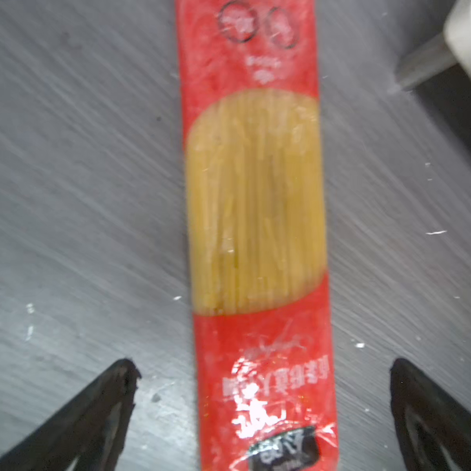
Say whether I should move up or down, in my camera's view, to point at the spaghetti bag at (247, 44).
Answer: up
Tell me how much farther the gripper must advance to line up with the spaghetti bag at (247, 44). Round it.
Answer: about 10 cm
